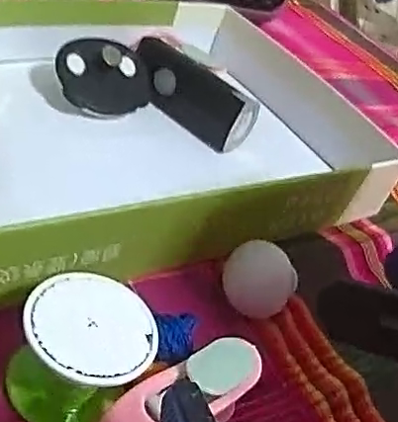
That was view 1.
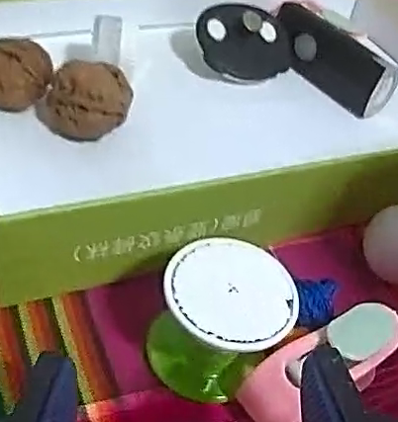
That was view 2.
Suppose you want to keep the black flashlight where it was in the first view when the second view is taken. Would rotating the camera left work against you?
yes
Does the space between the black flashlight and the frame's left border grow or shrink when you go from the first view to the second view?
grow
